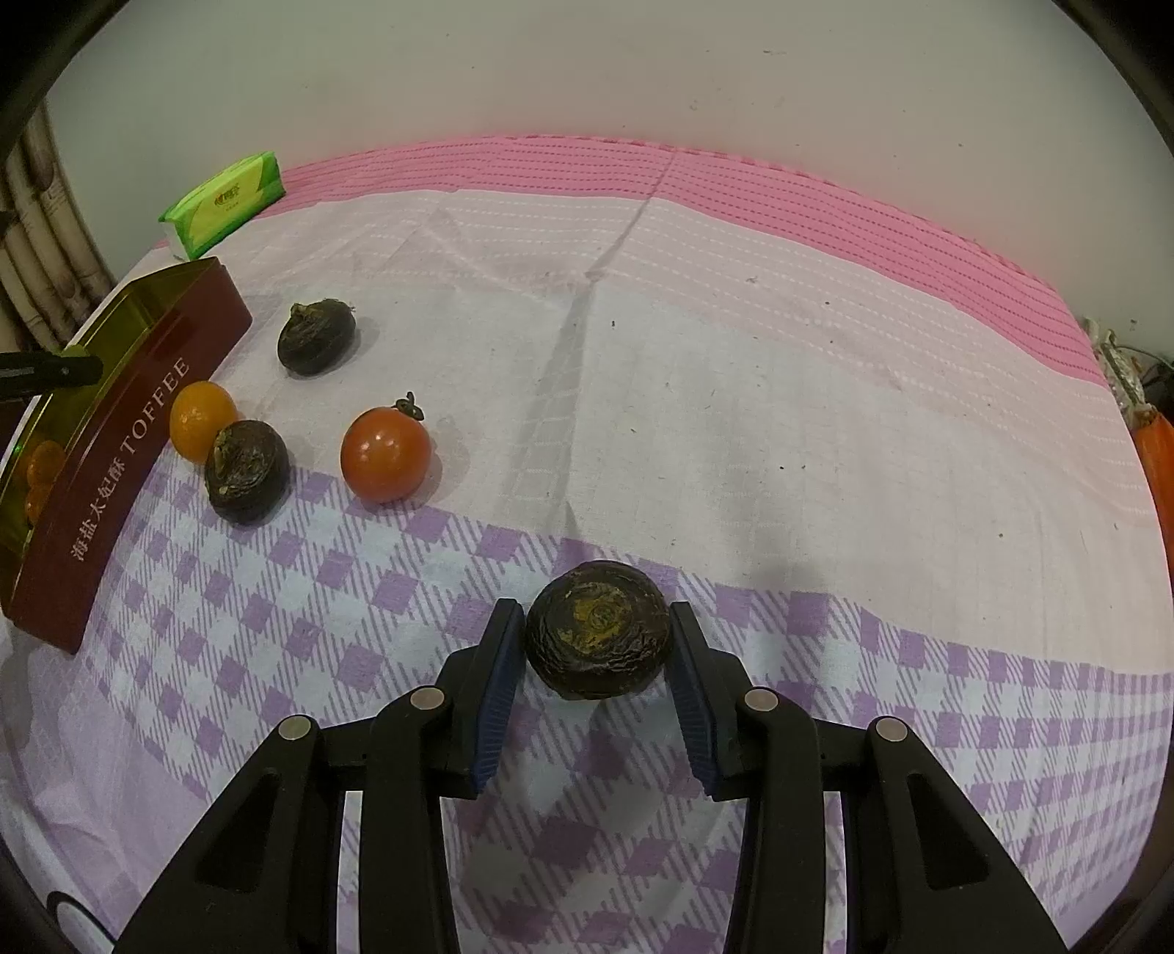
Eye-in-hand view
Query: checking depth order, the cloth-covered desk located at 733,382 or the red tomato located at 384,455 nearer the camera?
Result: the red tomato
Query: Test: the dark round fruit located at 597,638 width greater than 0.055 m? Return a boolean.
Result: false
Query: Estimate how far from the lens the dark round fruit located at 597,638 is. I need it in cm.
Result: about 10.3 cm
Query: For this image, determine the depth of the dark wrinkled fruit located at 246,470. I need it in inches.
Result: about 5.1 in
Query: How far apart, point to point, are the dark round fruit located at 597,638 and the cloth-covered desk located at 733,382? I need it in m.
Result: about 0.121 m
